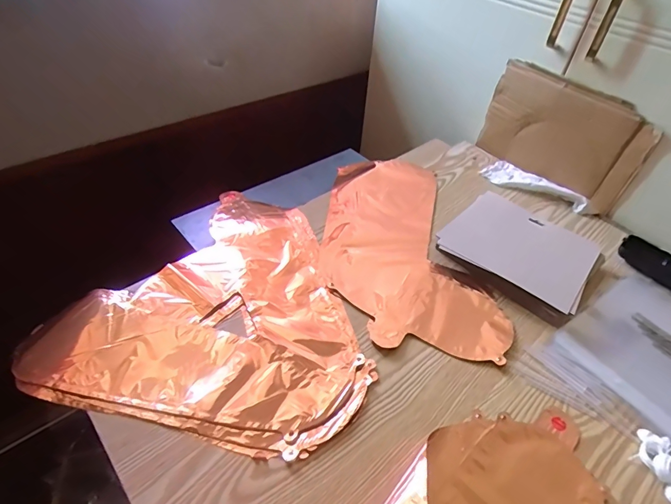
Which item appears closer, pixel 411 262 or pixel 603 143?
pixel 411 262

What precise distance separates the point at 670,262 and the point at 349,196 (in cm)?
51.1

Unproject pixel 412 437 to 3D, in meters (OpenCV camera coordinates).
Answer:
(0.082, 0.195, 0.428)

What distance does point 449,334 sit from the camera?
0.520 m

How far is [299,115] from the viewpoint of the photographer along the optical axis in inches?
46.63

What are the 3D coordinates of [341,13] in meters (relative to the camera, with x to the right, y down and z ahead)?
(0.017, -0.676, 1.151)

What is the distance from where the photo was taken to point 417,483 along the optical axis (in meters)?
0.366

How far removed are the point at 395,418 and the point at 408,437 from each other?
2.3cm

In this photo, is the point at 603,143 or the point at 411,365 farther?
the point at 603,143

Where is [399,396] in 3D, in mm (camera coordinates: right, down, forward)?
(73, 163, 459)

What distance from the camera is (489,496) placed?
39.0 cm

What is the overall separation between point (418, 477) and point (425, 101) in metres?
1.000

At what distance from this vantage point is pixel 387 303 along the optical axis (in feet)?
1.788

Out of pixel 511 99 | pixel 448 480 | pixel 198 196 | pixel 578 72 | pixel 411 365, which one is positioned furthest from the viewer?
pixel 198 196

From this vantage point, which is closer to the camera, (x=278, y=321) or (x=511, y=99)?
(x=278, y=321)

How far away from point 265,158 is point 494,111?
2.103ft

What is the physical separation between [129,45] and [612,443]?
87.2 centimetres

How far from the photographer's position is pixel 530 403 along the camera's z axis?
461mm

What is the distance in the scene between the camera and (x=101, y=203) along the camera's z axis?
0.835 m

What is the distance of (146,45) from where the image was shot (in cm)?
73.0

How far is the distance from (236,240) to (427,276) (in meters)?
0.287

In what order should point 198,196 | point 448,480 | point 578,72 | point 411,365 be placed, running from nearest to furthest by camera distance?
point 448,480 → point 411,365 → point 578,72 → point 198,196

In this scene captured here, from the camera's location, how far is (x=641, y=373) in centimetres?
49.6
